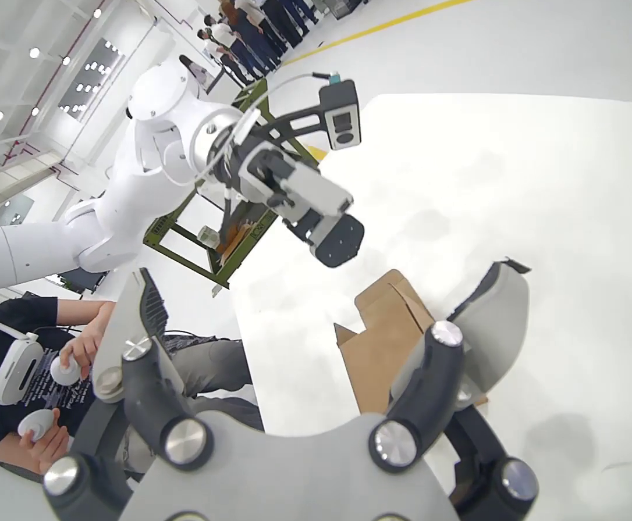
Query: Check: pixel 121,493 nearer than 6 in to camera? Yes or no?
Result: yes
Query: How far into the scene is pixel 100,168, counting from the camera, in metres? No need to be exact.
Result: about 4.86 m
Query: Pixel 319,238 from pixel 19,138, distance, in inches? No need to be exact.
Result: about 274 in
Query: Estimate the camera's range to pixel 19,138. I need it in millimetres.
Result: about 4233 mm
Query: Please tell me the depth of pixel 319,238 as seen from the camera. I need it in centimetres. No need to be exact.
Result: about 28 cm
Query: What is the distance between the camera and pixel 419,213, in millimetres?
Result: about 399 mm
